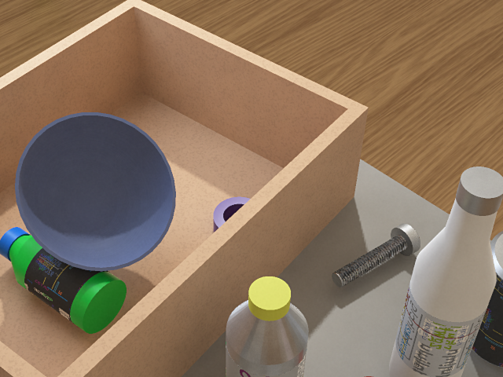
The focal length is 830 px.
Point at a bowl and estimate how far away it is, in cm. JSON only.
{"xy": [95, 191], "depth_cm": 76.3}
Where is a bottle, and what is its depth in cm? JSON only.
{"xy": [450, 284], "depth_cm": 59.2}
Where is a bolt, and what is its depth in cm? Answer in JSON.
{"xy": [380, 254], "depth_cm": 78.1}
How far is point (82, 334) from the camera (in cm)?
73.1
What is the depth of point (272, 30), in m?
2.42
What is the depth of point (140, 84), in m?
0.96
